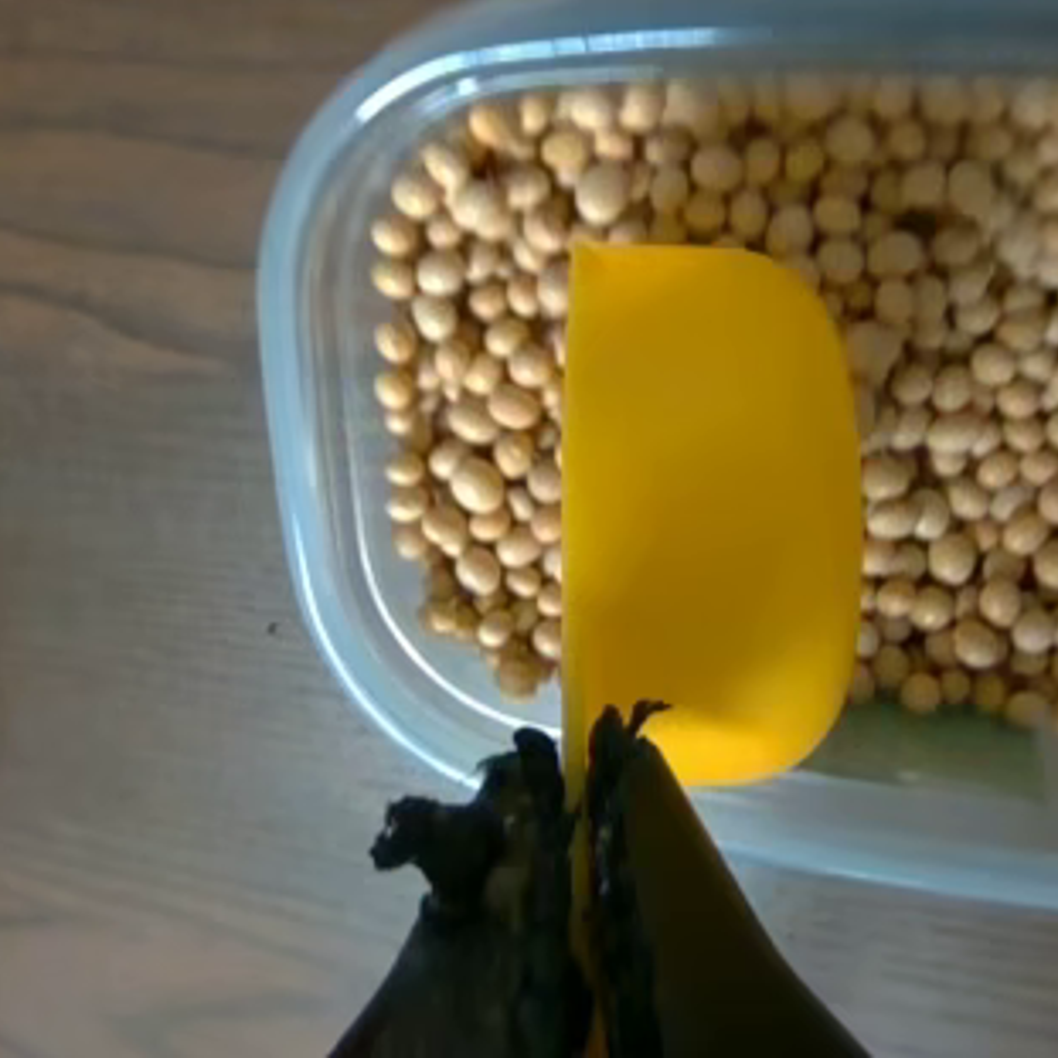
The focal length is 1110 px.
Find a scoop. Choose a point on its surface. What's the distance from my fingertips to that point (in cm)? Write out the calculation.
Where the fingertips would meet: at (541, 845), depth ~ 9.5 cm
Scoop: at (709, 406), depth ~ 11.9 cm
Ahead = object depth - fingertip depth = 11.9 - 9.5 = 2.4 cm
Right of the fingertips ~ 1.8 cm
Down from the fingertips ~ -3.8 cm
Straight-line distance = sqrt(ahead**2 + right**2 + down**2) = sqrt(2.4**2 + 1.8**2 + (-3.8)**2) = 4.8 cm
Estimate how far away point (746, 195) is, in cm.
15.0
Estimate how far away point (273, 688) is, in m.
0.27
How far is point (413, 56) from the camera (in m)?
0.14
